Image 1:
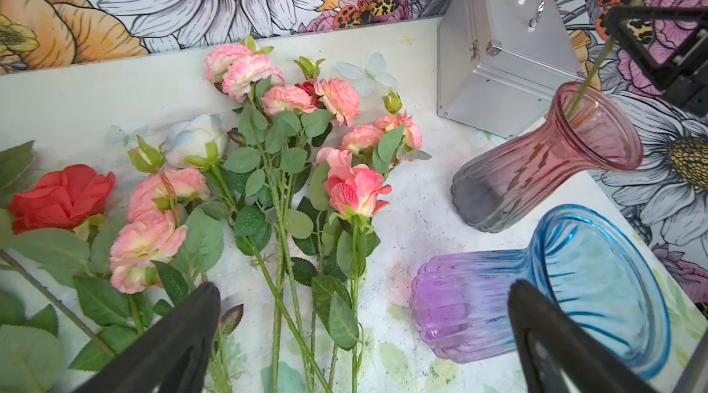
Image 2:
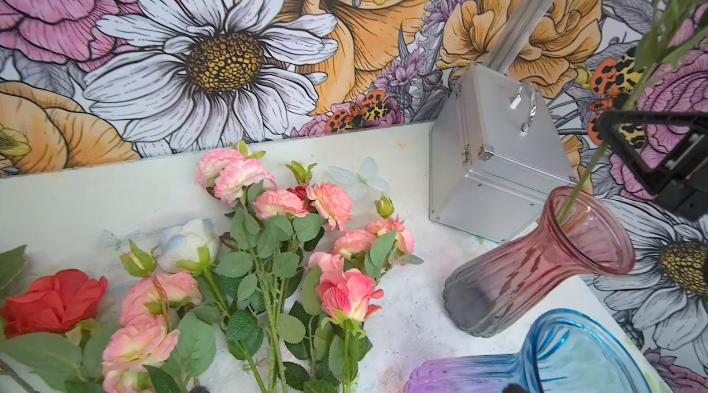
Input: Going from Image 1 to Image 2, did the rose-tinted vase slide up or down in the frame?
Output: down
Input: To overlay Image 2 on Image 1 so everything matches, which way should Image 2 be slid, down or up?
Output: up
